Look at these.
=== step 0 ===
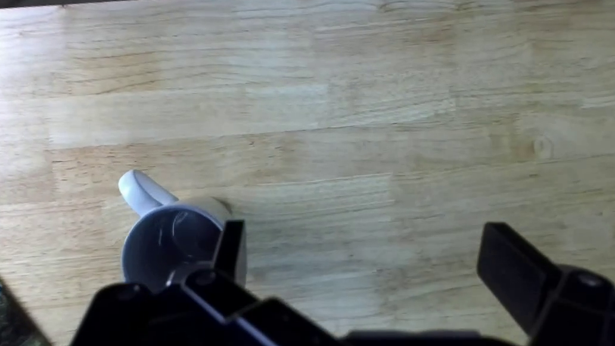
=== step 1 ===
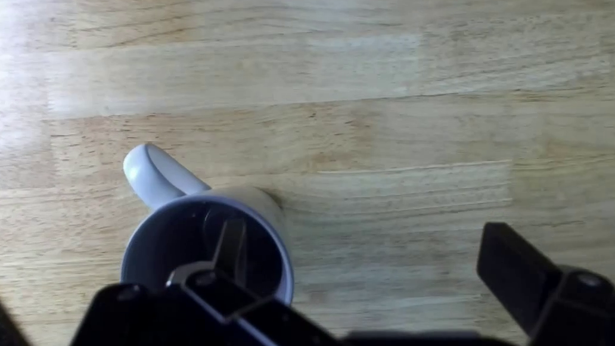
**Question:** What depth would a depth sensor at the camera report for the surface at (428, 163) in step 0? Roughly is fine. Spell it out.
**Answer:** forty-seven centimetres

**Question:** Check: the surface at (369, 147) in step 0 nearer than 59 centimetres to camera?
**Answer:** yep

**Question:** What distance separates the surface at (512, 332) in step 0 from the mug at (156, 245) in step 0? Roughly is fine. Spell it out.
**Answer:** thirty-nine centimetres

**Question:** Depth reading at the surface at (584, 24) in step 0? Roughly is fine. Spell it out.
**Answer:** forty-eight centimetres

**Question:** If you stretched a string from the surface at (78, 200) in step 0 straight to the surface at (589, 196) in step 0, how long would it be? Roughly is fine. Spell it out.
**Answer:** fifty-four centimetres

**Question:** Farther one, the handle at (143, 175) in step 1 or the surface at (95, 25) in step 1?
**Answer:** the surface at (95, 25) in step 1

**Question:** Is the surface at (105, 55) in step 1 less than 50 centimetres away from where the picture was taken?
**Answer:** yep

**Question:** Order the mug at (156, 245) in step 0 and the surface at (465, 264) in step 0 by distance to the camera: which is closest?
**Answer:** the mug at (156, 245) in step 0

